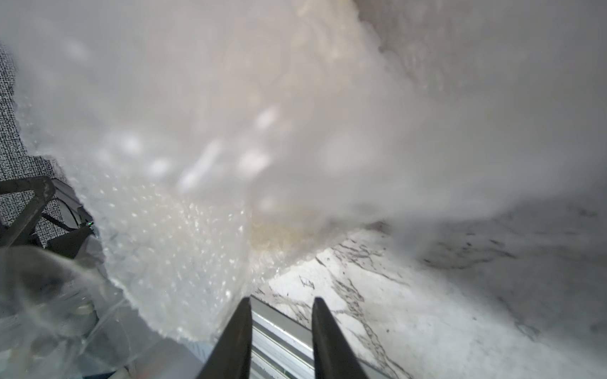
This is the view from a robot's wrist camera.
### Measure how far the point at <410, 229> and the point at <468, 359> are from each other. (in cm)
6

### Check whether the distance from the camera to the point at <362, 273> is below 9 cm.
No.

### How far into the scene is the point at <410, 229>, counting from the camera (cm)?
11

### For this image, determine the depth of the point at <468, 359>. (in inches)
5

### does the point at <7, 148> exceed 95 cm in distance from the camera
No.

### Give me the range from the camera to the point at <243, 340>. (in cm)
8

